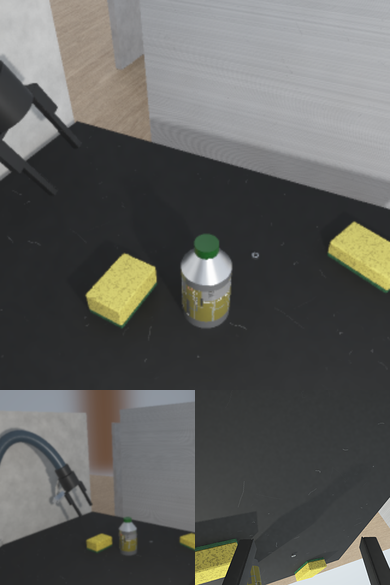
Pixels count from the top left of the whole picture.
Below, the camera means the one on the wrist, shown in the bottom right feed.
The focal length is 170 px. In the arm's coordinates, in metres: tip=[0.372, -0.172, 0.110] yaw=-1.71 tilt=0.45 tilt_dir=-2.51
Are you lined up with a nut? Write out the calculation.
Nut: at (293, 555)
Where the gripper would land: (279, 464)
Offset right in the image ~ -0.013 m, after correcting for the viewing angle (in raw pixels, the point is right of the landing spot)
Offset up in the image ~ -0.308 m
Image right, in the arm's axes = (cos(yaw), sin(yaw)) = (cos(-1.71), sin(-1.71)) = (-0.139, -0.990)
Image up, in the arm's axes = (-sin(yaw), cos(yaw)) = (0.990, -0.139)
Move = offset right * image right + offset up * image up = -0.013 * (-0.139, -0.990) + (-0.308) * (0.990, -0.139) = (-0.303, 0.056) m
New position = tip + move = (0.372, -0.172) + (-0.303, 0.056) = (0.069, -0.116) m
Length of the move = sqrt((-0.303)**2 + 0.056**2) = 0.308 m
Lined up (within 0.02 m)? 0.308 >= 0.02, so no
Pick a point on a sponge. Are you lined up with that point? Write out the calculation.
Sponge: at (203, 562)
Where the gripper would land: (279, 464)
Offset right in the image ~ -0.138 m
Offset up in the image ~ -0.124 m
Image right, in the arm's axes = (cos(yaw), sin(yaw)) = (cos(-1.71), sin(-1.71)) = (-0.139, -0.990)
Image up, in the arm's axes = (-sin(yaw), cos(yaw)) = (0.990, -0.139)
Move = offset right * image right + offset up * image up = -0.138 * (-0.139, -0.990) + (-0.124) * (0.990, -0.139) = (-0.104, 0.154) m
New position = tip + move = (0.372, -0.172) + (-0.104, 0.154) = (0.268, -0.018) m
Length of the move = sqrt((-0.104)**2 + 0.154**2) = 0.186 m
Lined up (within 0.02 m)? 0.186 >= 0.02, so no
